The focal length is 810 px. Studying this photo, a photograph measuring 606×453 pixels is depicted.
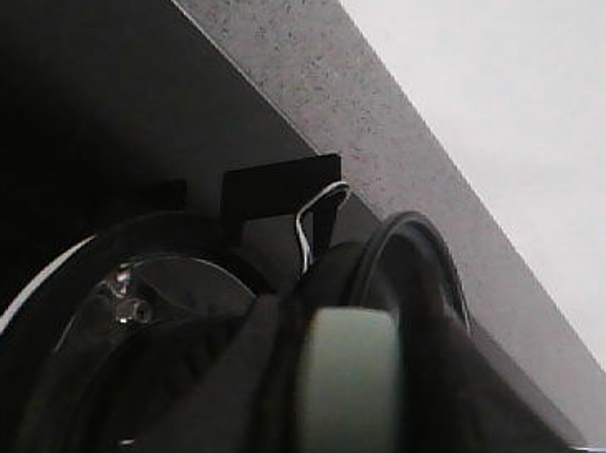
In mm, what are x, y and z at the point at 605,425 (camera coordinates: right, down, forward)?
(326, 215, 874)

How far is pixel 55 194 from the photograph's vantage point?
0.260 meters

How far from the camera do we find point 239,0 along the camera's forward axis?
36.1cm

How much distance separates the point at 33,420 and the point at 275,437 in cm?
15.0

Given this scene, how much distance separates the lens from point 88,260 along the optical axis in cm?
25.1

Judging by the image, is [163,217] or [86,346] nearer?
[86,346]

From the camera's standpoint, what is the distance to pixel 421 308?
0.242 metres

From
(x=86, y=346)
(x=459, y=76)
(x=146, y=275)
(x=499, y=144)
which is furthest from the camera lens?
(x=499, y=144)

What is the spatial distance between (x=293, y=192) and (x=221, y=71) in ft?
0.263

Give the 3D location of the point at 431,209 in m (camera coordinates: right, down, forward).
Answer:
(0.084, -0.011, 0.525)

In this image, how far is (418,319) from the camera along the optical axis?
115mm

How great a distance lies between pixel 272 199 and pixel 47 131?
0.079m

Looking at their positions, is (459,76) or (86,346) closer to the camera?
(86,346)

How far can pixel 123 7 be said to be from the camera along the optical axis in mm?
295

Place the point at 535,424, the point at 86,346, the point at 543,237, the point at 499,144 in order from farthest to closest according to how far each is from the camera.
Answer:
1. the point at 543,237
2. the point at 499,144
3. the point at 86,346
4. the point at 535,424

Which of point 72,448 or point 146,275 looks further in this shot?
point 146,275

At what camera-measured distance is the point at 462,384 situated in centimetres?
9.5

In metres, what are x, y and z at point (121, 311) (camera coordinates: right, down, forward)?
(-0.057, 0.027, 0.263)

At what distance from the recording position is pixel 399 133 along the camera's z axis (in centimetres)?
49.5

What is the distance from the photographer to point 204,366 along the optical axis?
0.801ft

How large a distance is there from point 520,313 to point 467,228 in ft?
0.411

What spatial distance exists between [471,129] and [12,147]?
0.349m

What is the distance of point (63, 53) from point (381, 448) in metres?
0.208
